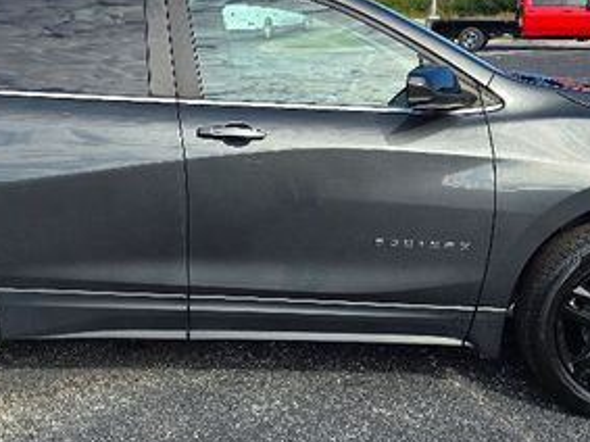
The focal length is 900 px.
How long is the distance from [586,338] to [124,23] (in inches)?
81.8

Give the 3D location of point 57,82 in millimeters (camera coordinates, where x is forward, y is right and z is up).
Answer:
(3277, -879, 513)

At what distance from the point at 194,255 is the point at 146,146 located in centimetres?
43

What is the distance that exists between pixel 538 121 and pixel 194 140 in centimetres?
123

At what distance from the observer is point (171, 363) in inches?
150

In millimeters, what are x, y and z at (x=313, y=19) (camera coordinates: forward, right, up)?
(3350, 68, 750)

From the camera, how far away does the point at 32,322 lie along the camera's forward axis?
11.0ft

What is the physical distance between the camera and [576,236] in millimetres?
3303

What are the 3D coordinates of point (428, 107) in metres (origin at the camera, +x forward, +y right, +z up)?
(3.16, 0.46, 0.40)

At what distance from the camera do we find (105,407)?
11.3ft

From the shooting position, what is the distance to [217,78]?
3264 mm

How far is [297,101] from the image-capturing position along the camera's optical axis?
325 cm

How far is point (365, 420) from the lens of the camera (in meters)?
3.37

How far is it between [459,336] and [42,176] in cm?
163

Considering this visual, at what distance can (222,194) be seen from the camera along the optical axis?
3.20 m

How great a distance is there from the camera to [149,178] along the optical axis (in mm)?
3190

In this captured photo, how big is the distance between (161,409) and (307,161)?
110 cm

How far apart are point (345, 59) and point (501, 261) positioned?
922mm
